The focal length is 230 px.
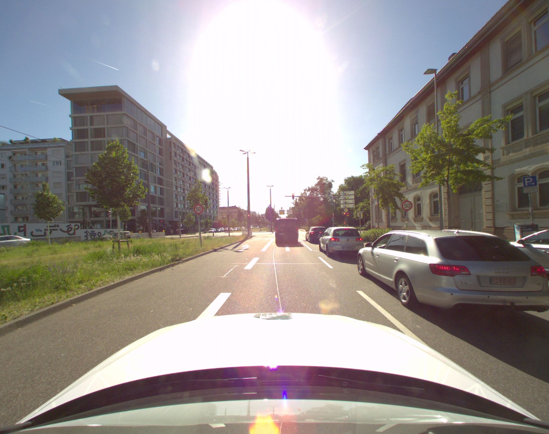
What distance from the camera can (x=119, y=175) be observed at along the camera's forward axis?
10394 millimetres

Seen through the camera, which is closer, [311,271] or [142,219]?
[311,271]

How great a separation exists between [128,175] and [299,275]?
9.37 m

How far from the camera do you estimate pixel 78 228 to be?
1399 inches

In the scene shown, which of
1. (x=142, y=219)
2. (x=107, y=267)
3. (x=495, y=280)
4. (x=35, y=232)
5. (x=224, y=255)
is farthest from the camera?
(x=142, y=219)

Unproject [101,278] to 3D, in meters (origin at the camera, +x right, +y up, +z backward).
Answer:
(-5.01, -1.75, -6.55)

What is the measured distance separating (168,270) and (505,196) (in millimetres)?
17717

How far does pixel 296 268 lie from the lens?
8302mm

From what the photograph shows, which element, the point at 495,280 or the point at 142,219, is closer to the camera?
the point at 495,280

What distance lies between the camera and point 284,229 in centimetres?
2017

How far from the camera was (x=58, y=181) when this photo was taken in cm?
6163

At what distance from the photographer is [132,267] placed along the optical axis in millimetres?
7915

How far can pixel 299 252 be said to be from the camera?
43.8 feet

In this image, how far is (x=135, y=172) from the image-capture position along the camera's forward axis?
35.5 ft

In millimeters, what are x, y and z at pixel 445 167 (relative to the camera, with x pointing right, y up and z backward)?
(9018, 2557, -12538)

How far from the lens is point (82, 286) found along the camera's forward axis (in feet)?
18.2

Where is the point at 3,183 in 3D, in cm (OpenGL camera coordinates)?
(-7454, 908, -6254)

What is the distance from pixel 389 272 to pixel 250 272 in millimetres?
4199

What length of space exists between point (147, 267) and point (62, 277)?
2530mm

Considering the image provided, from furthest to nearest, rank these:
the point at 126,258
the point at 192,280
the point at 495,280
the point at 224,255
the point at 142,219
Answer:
the point at 142,219
the point at 224,255
the point at 126,258
the point at 192,280
the point at 495,280

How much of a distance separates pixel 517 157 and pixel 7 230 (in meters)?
47.4

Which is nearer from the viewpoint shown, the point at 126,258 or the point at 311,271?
the point at 311,271

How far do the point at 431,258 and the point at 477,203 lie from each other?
639 inches
